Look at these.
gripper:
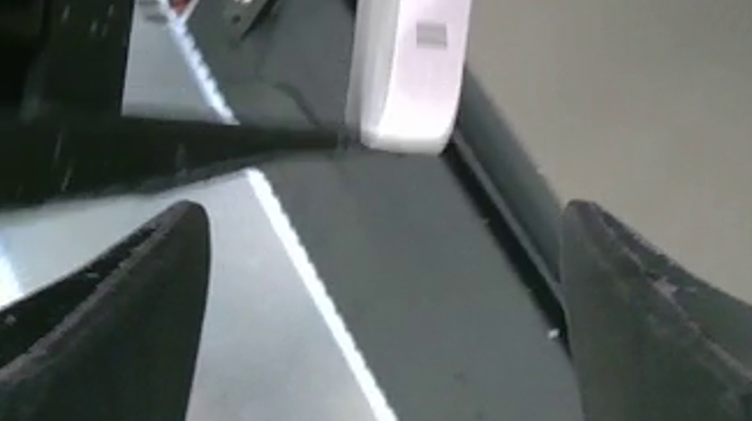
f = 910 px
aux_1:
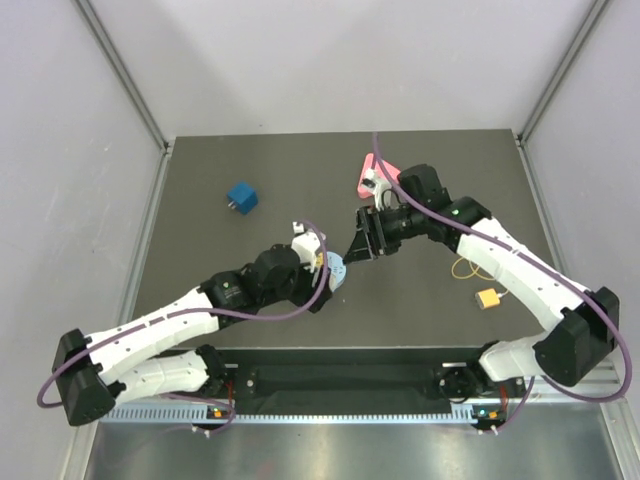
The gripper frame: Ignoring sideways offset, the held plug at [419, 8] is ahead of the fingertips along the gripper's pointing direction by 2.5 inches.
